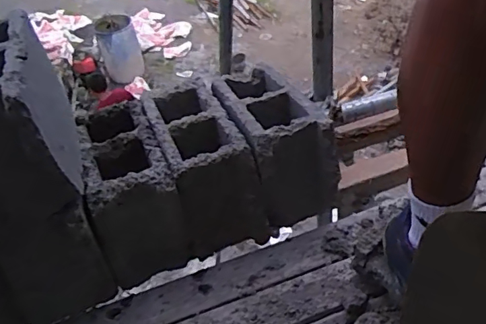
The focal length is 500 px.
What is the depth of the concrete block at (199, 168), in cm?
84.9
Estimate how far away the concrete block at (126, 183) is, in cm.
82.0
